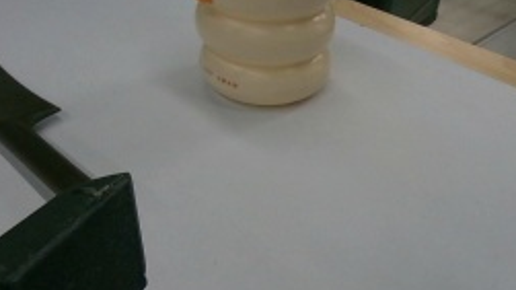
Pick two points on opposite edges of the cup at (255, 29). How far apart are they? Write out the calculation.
True size ≈ 9.6 cm
Edge pixels: (198, 29), (334, 29)
Size in the image = 334 − 198 = 136 px
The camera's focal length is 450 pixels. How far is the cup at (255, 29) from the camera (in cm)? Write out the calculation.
Distance from the camera = focal length × true size / size in the image = 450 × 9.6 / 136 = 31.8 cm
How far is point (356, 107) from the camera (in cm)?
35.1
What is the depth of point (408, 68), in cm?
40.6
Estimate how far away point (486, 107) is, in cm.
36.6
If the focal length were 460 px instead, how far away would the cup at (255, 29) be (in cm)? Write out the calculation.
Distance from the camera = focal length × true size / size in the image = 460 × 9.6 / 136 = 32.5 cm
